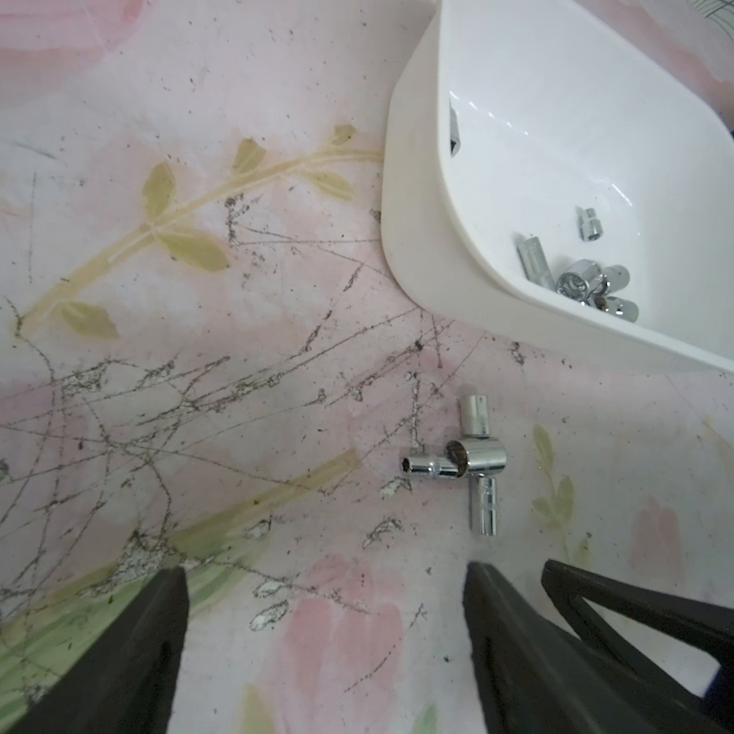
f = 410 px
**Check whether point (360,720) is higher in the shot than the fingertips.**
No

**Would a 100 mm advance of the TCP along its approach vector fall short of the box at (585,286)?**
Yes

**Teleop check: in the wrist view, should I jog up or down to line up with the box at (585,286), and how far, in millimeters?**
up 10

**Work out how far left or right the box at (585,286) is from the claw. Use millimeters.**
right 159

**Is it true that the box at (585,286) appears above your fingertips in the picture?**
Yes

